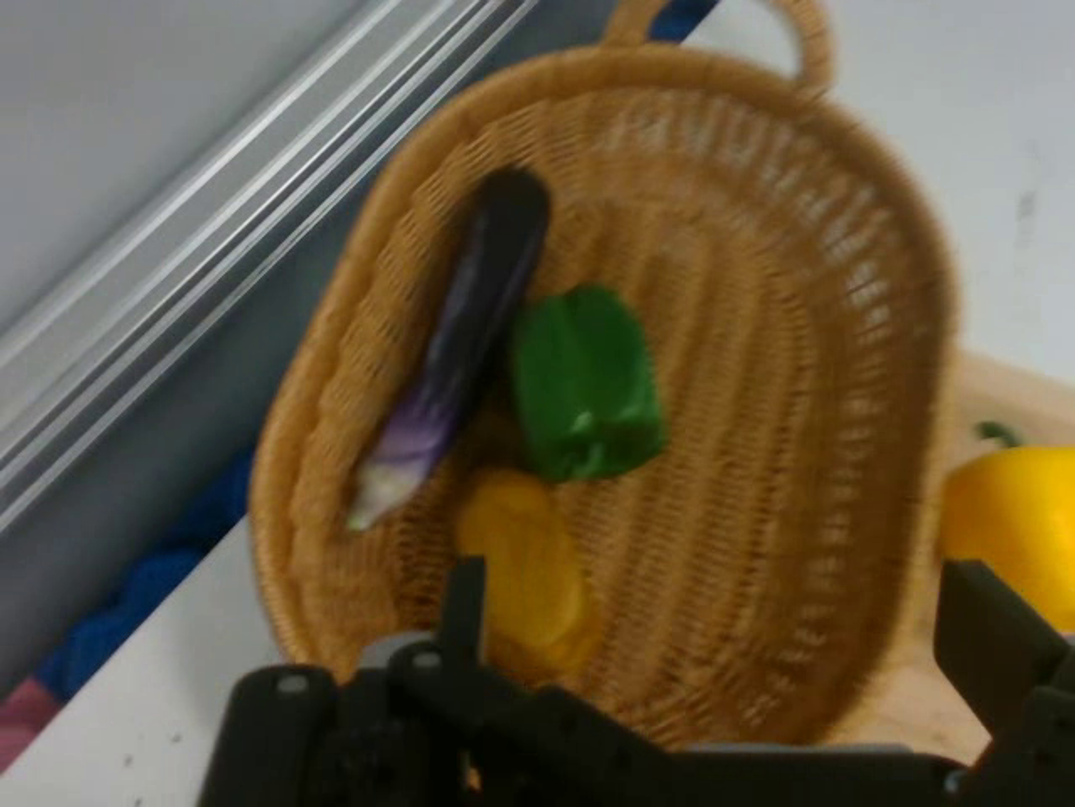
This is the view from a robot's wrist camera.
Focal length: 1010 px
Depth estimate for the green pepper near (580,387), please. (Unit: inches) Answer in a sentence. The camera is separated from the green pepper near (580,387) by 16.8 inches.
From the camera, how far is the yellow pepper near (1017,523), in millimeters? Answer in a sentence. From the lens, the yellow pepper near (1017,523) is about 406 millimeters away.
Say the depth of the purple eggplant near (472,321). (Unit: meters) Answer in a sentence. Measured from the camera, the purple eggplant near (472,321) is 0.470 meters away.
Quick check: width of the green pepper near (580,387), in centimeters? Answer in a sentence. To grasp the green pepper near (580,387), the gripper must open about 6.2 centimeters.
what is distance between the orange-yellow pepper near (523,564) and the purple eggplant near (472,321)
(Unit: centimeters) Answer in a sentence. As the crow flies, the orange-yellow pepper near (523,564) to the purple eggplant near (472,321) is 12.2 centimeters.
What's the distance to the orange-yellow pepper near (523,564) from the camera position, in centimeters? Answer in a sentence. The orange-yellow pepper near (523,564) has a depth from the camera of 40.9 centimeters.
